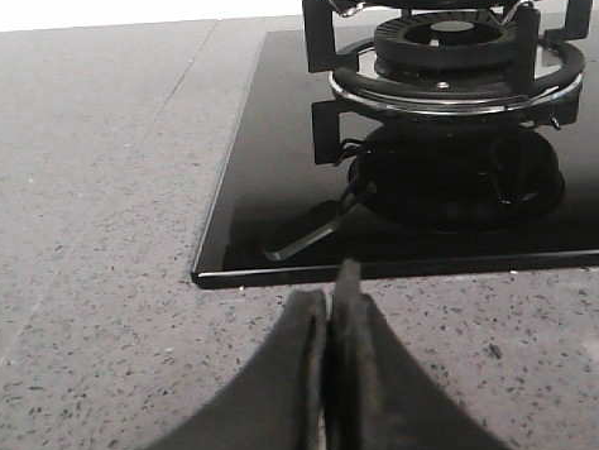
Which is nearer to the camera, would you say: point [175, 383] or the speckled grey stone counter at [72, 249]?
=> point [175, 383]
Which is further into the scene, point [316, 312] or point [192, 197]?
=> point [192, 197]
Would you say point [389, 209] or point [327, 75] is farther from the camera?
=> point [327, 75]
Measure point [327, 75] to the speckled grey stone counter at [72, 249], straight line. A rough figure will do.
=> 0.26 m
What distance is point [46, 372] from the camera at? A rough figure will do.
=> 0.22 m
